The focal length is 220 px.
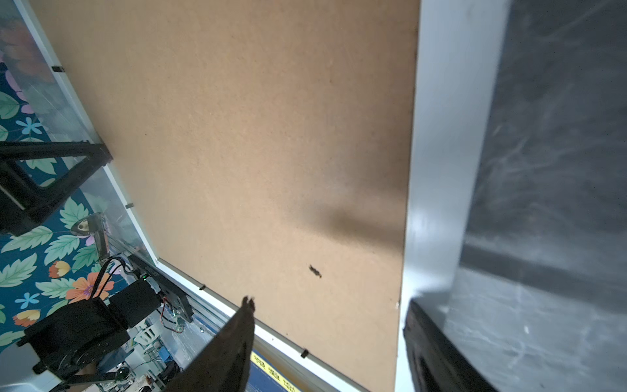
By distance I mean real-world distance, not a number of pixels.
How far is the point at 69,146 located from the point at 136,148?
0.244 feet

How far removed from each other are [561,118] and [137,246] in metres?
0.584

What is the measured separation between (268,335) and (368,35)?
0.217 m

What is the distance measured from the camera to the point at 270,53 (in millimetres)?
81

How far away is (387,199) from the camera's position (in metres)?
0.088

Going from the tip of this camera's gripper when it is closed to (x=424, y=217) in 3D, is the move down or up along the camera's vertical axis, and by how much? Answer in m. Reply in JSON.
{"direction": "up", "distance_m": 0.041}

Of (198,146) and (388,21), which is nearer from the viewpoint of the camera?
(388,21)

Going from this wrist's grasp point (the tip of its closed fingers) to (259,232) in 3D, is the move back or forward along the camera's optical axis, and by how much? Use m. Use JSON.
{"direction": "forward", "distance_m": 0.044}

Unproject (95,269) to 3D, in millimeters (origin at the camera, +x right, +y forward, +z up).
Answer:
(-635, 594, -202)

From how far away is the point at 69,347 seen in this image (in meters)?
0.309

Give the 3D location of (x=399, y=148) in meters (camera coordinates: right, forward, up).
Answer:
(0.025, 0.077, 0.014)

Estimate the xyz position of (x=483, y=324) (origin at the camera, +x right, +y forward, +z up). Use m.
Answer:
(0.077, 0.109, -0.063)

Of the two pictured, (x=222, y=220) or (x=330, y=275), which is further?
(x=222, y=220)

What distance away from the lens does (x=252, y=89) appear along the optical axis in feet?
0.306

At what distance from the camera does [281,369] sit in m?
0.232

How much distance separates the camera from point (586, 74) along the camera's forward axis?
0.060 meters

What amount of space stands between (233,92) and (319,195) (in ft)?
0.193

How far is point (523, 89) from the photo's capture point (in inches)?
2.68

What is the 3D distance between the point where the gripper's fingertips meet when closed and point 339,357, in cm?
8.2

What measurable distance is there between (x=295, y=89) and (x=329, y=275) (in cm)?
9.2

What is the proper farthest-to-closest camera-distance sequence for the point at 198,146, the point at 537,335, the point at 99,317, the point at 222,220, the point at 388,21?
the point at 99,317, the point at 222,220, the point at 198,146, the point at 537,335, the point at 388,21

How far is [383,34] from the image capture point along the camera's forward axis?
6.3 cm

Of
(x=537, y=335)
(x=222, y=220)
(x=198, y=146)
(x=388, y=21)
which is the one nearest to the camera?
(x=388, y=21)

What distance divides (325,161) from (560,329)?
11.8 centimetres

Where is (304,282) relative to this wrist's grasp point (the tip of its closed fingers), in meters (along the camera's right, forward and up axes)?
(-0.014, 0.043, -0.004)

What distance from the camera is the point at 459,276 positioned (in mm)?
105

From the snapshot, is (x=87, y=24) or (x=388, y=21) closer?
(x=388, y=21)
